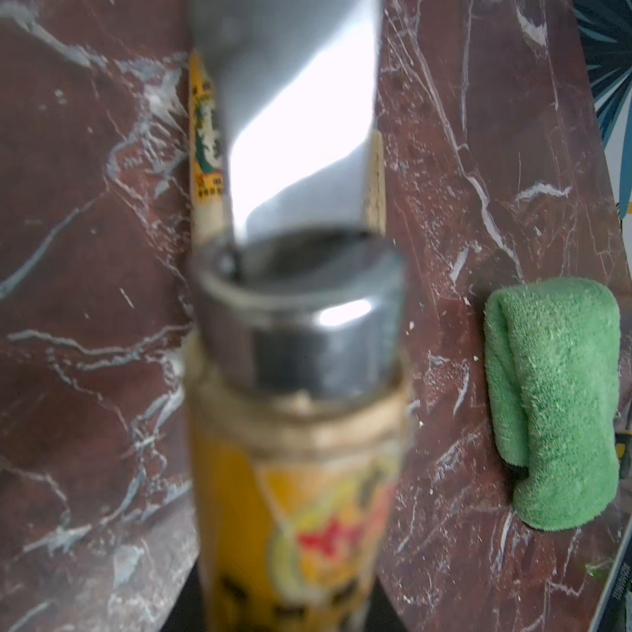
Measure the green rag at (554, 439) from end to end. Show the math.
Actual size ≈ 16.6 cm
Endpoints: (551, 280), (557, 530)
Size in pixels = √((557 - 551)² + (530 - 280)²) = 250 px
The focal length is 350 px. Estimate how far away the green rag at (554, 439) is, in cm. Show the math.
Distance from the camera = focal length × actual size / size in pixels = 350 × 16.6 / 250 = 23.2 cm
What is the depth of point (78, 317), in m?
0.131
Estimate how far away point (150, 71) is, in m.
0.150
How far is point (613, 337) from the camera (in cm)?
24.6
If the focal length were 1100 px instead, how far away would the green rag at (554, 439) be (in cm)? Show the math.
Distance from the camera = focal length × actual size / size in pixels = 1100 × 16.6 / 250 = 73.0 cm
